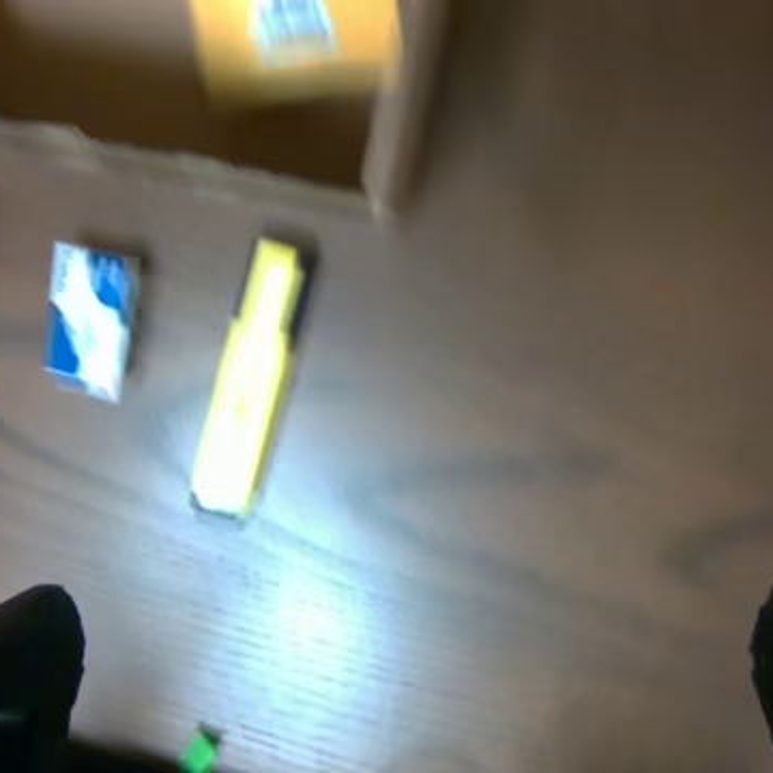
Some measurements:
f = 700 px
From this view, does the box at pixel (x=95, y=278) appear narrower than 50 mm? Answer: yes
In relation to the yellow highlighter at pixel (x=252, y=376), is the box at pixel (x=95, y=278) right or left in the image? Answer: left
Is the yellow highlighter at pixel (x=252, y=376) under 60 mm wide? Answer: yes
